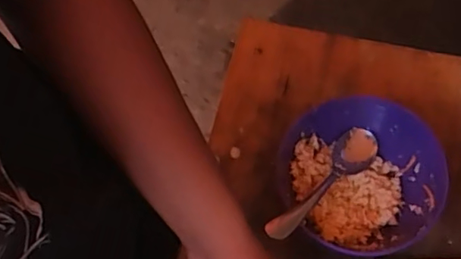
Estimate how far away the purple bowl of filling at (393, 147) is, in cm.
52.4
